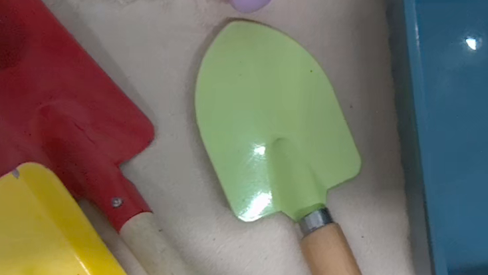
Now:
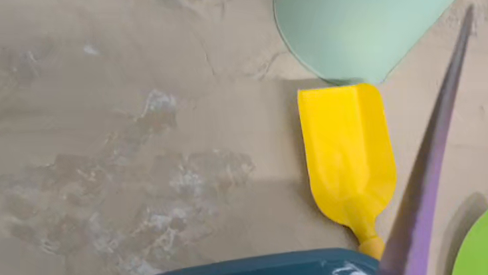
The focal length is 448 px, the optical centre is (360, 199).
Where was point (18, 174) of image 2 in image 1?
out of view
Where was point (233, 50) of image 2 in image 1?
out of view
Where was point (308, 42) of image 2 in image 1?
out of view
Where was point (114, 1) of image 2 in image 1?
out of view
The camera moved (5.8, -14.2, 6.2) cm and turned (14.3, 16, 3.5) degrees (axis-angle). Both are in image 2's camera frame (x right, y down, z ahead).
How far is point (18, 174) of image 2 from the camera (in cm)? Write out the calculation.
In image 1: out of view, so can't triangulate
Estimated depth ≈ 22.4 cm
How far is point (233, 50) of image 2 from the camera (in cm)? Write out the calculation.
In image 1: out of view, so can't triangulate
Estimated depth ≈ 30.5 cm
